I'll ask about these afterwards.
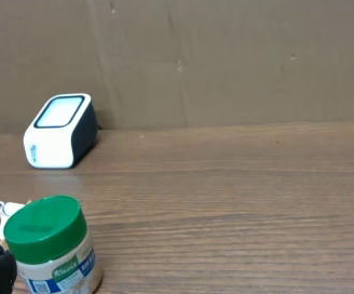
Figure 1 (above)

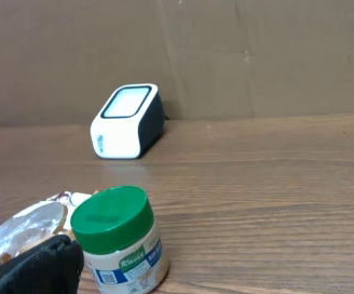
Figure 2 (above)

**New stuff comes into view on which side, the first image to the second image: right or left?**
Left.

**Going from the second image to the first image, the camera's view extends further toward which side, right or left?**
Right.

